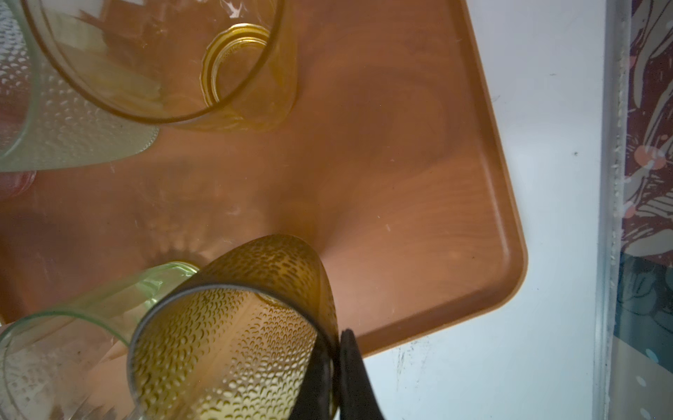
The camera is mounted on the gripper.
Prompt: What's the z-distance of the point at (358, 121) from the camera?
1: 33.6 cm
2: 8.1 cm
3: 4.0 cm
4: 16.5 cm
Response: 4

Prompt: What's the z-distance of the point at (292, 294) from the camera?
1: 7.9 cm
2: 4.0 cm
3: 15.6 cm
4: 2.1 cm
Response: 1

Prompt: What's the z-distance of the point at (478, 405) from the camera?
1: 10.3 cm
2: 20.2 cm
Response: 2

